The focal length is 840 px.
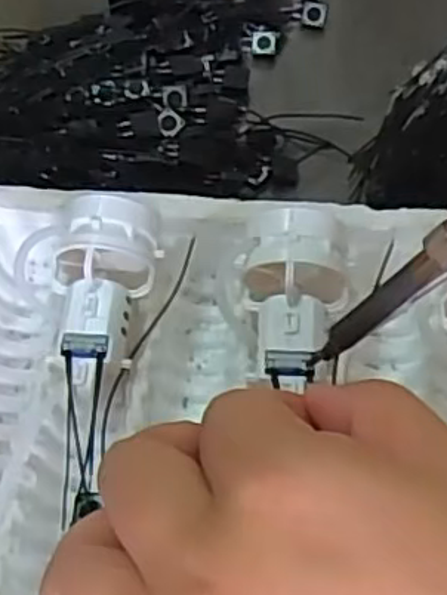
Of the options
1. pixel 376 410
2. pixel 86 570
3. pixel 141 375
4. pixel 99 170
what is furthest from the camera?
pixel 99 170

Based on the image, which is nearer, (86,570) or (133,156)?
(86,570)

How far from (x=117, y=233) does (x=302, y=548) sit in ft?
0.438

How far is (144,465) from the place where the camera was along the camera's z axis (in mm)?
214

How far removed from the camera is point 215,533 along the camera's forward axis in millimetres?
182

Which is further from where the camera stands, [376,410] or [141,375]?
[141,375]

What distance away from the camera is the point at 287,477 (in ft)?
0.588

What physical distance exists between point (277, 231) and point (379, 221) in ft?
0.143

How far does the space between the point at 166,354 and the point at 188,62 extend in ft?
0.477

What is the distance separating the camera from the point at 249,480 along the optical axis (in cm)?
18.1

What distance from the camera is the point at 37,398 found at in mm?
274

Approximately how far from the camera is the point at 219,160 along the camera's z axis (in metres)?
0.350

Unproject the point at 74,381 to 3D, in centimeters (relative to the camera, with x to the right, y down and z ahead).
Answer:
(-4.7, 2.6, 26.4)

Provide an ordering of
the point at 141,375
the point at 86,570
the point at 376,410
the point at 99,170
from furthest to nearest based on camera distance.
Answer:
1. the point at 99,170
2. the point at 141,375
3. the point at 376,410
4. the point at 86,570

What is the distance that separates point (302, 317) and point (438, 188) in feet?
0.347

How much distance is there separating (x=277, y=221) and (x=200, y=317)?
0.194 feet

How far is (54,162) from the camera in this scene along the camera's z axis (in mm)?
345

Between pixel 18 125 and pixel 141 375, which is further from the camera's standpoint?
pixel 18 125

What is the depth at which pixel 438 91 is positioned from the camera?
375 mm

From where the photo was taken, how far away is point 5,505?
0.839ft

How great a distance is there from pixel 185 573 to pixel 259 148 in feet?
0.698

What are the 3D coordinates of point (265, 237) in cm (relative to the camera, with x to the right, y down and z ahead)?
(1.4, -2.0, 27.4)

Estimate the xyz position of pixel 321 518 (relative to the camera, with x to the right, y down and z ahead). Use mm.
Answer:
(20, 44, 175)
